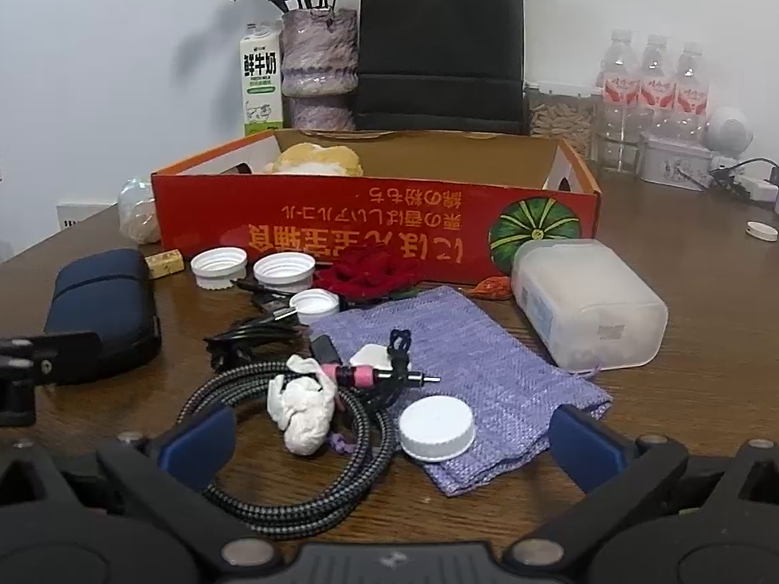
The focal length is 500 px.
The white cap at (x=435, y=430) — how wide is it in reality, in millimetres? about 30 millimetres
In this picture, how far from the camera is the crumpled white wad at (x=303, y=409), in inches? about 7.4 inches
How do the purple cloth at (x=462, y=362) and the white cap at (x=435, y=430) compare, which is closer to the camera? the white cap
